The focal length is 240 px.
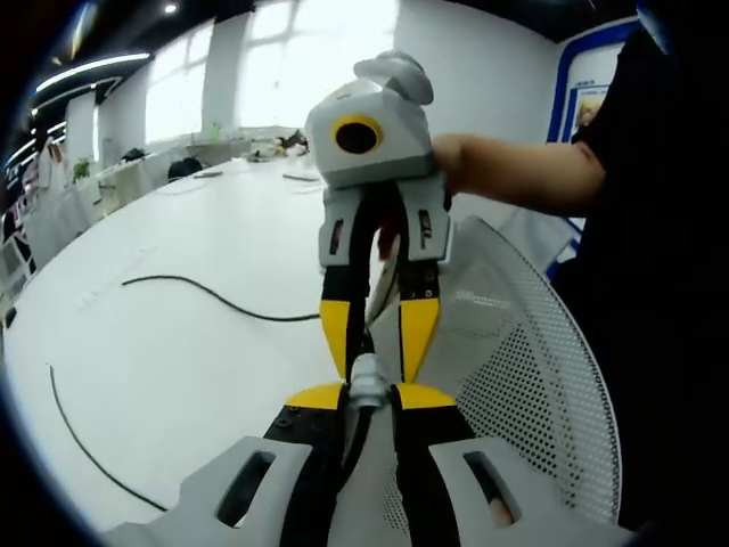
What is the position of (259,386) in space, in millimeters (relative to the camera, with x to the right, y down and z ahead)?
(-140, 143, 264)

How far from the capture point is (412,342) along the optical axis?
125mm

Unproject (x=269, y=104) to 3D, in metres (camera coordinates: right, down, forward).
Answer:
(-1.060, -1.839, 1.951)

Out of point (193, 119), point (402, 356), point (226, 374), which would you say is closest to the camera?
point (402, 356)

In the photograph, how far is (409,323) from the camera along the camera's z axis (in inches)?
5.01

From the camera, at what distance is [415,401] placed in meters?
0.09

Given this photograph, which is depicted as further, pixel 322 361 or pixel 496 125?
pixel 496 125

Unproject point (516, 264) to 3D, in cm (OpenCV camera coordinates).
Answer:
(12.4, -0.9, 17.5)

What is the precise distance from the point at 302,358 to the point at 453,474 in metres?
0.30

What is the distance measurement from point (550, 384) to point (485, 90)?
2370 mm

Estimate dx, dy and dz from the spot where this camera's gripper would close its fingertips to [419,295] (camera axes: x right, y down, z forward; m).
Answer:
(0.025, -0.048, 0.015)

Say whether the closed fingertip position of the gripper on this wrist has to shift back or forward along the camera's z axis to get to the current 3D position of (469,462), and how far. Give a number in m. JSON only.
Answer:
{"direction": "back", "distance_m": 0.065}

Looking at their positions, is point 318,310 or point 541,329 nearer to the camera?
point 541,329

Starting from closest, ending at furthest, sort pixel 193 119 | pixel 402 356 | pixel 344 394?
pixel 344 394 < pixel 402 356 < pixel 193 119

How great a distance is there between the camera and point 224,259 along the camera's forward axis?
46.3 centimetres

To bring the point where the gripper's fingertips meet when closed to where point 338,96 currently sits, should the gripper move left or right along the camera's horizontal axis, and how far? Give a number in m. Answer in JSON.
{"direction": "left", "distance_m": 0.020}

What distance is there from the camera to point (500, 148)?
0.23 metres

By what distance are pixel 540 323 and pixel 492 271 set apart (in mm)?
74

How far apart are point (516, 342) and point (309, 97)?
2.63 metres

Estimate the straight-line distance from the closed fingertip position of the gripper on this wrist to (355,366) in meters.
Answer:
0.02

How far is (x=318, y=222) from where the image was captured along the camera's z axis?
663 mm

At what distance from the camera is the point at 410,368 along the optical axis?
12.3 cm

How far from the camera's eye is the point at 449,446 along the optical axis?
55mm

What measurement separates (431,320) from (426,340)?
0.01 meters

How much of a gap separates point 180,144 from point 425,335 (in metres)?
3.64

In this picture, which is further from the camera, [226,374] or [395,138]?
[226,374]

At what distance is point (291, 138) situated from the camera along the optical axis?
1495mm
